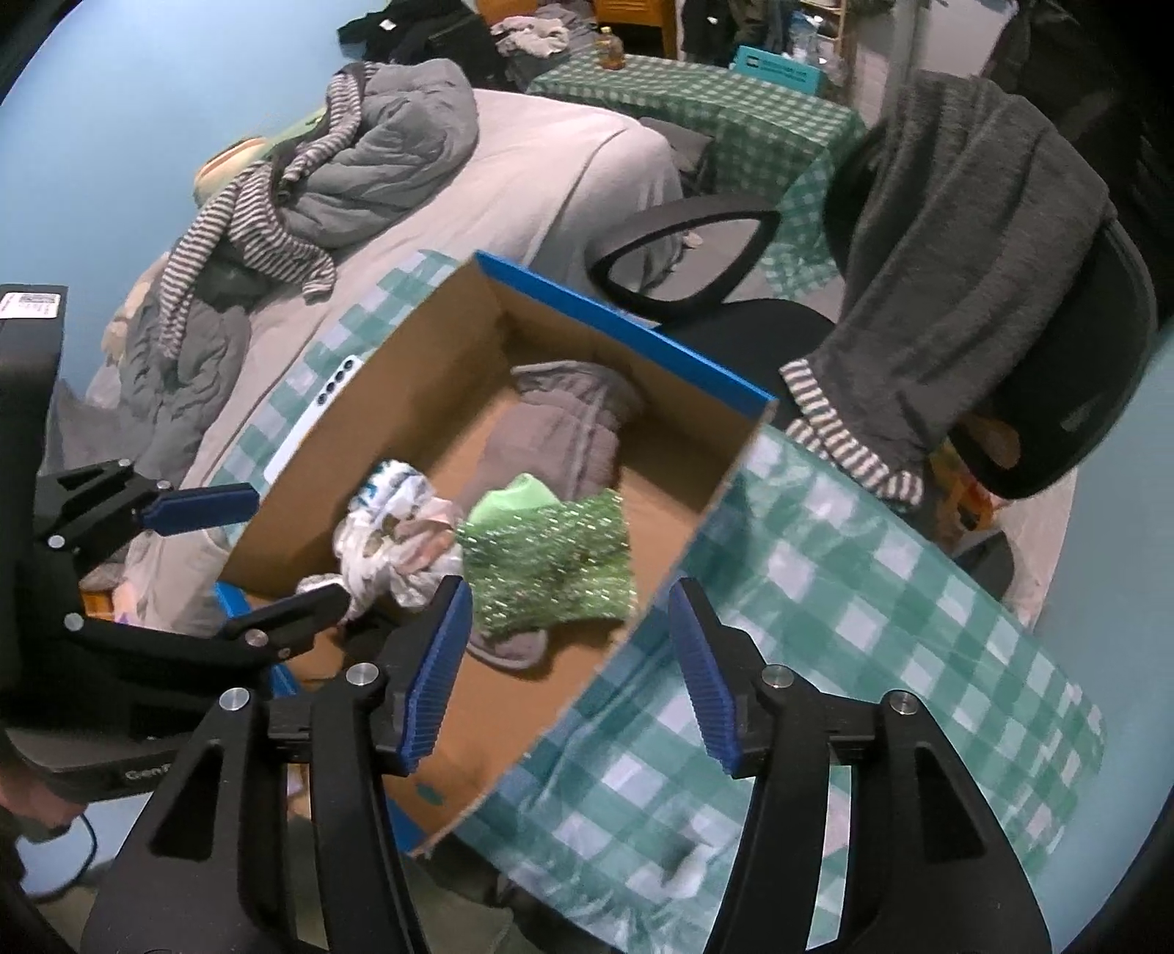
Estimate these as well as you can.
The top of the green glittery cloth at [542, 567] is 8.2cm above the table.
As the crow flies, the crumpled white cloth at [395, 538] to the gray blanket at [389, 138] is 93.2cm.
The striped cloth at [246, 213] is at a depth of 70.9cm.
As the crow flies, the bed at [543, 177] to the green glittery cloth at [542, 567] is 92.2cm.
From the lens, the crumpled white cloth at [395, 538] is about 28.8cm away.
